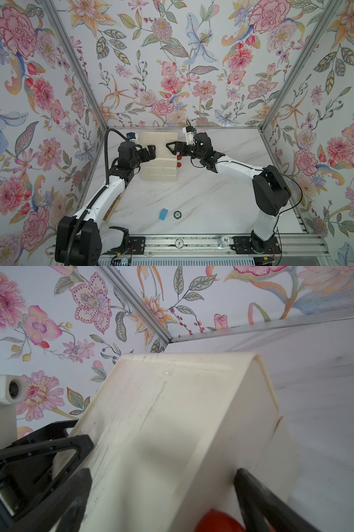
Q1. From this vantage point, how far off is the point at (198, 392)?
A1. about 96 mm

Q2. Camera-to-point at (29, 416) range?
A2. about 432 mm

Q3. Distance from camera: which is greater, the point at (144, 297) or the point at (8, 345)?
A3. the point at (144, 297)

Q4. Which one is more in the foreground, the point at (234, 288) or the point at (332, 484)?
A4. the point at (332, 484)

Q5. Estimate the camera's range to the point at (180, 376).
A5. about 114 mm

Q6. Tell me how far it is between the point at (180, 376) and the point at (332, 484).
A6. about 234 mm

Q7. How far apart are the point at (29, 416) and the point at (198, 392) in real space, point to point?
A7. about 596 mm

